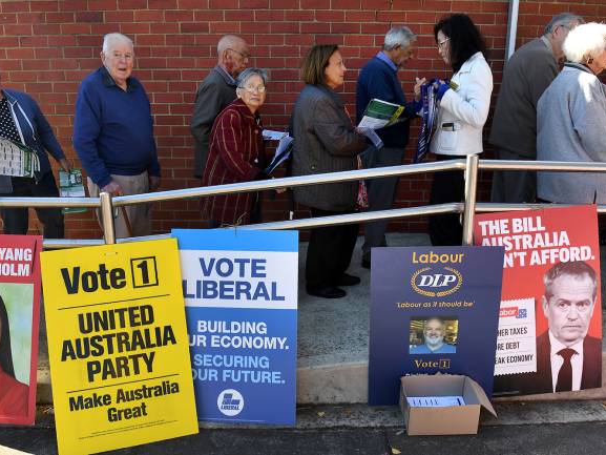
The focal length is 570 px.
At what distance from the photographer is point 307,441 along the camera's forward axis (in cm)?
278

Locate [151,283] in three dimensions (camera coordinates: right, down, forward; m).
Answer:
(-0.73, 0.27, 2.71)

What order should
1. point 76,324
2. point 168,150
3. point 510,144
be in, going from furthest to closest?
1. point 168,150
2. point 510,144
3. point 76,324

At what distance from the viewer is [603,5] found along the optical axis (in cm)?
494

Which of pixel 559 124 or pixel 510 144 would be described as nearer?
pixel 559 124

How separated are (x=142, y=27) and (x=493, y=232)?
340 centimetres

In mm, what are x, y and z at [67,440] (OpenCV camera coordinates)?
(-1104, 1001, 2639)

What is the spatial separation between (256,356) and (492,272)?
1.24m

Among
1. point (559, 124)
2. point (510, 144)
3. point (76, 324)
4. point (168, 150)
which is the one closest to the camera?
point (76, 324)

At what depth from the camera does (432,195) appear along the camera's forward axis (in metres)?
4.13

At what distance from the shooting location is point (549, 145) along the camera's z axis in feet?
11.5

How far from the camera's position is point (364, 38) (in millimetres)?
4819

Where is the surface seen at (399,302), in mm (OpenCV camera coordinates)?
(480, 371, 2841)

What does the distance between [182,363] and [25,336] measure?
788 mm

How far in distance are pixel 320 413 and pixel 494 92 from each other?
3372 millimetres

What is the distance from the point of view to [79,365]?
2.67 meters

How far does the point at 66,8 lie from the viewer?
4675mm

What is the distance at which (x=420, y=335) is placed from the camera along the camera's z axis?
2.89m

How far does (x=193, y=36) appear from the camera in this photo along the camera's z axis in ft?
15.6

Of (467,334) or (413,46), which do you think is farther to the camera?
(413,46)

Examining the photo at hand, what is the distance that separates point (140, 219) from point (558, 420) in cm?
293

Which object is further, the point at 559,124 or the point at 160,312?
the point at 559,124

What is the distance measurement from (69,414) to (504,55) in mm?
4337
